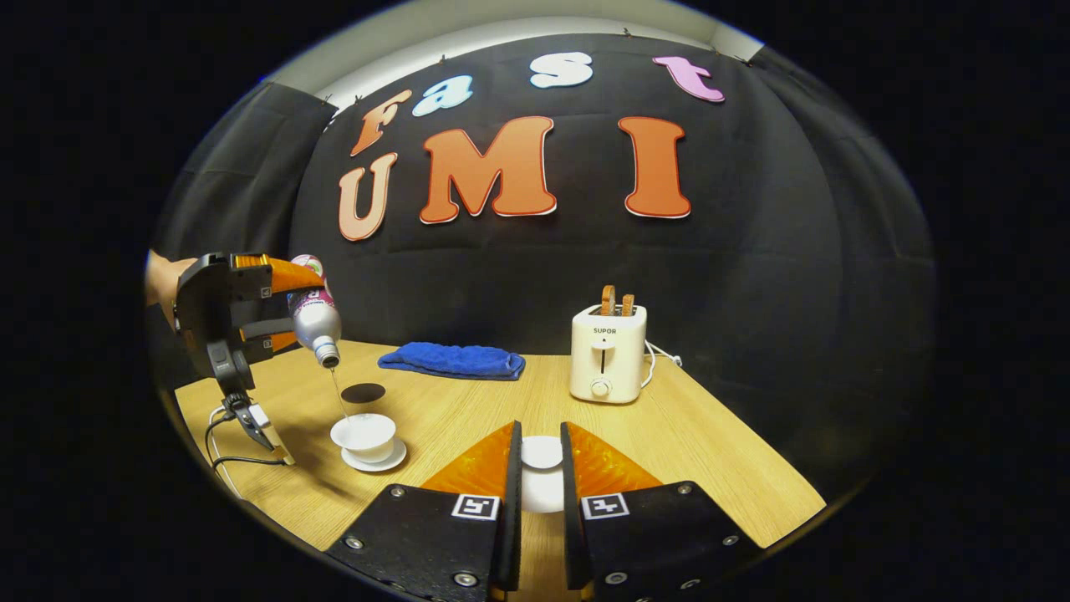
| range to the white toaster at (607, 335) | 388 millimeters. |
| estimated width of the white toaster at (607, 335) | 115 millimeters. |
